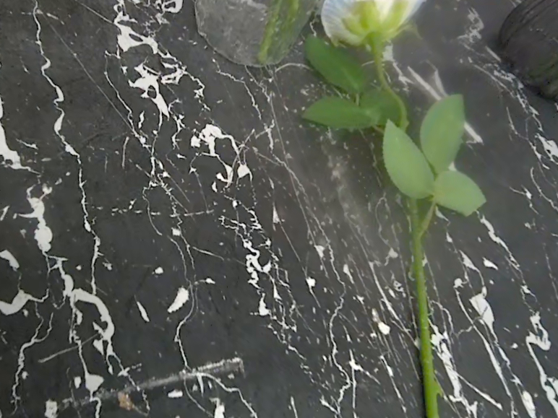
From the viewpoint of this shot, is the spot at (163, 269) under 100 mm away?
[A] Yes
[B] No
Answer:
[B] No
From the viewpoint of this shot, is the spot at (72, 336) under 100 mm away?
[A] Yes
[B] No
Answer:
[B] No
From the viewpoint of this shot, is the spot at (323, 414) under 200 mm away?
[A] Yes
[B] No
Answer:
[B] No
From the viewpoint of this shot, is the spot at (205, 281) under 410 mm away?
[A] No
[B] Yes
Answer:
[B] Yes
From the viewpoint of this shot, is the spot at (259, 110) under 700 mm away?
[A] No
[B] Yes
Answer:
[B] Yes
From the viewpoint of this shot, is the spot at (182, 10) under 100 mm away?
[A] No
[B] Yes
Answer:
[A] No
